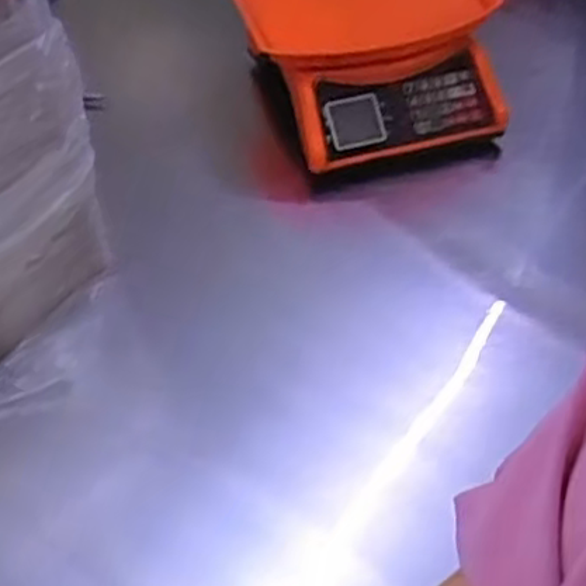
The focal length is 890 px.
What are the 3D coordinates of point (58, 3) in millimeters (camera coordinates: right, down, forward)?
(-511, -628, 1963)

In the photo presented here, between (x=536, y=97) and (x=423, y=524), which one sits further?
(x=423, y=524)

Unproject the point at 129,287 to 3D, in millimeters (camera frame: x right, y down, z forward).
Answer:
(-308, -11, 1680)

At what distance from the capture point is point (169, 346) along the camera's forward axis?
1840 mm

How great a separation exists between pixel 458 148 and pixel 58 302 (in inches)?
19.62

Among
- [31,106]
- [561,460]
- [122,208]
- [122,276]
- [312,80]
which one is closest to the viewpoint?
[561,460]

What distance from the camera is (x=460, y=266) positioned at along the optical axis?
87.92 inches

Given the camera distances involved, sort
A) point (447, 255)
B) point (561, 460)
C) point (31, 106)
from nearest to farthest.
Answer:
point (561, 460)
point (31, 106)
point (447, 255)

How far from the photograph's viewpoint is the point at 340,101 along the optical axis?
1.063 m

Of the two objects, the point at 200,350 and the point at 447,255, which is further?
the point at 447,255

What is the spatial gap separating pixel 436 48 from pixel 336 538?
4.631ft

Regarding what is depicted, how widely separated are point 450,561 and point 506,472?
1924 millimetres

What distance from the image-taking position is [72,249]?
0.912m

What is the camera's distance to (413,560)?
86.64 inches

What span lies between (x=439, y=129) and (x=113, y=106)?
1.538 ft

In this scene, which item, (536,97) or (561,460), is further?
(536,97)

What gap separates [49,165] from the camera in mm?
838

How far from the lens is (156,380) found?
189.3cm

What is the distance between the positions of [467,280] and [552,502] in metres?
1.948

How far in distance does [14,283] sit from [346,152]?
1.328 ft

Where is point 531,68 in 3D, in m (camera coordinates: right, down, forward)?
(0.307, -0.289, 1.185)

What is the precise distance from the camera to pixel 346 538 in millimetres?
2157

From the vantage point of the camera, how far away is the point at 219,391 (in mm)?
1990
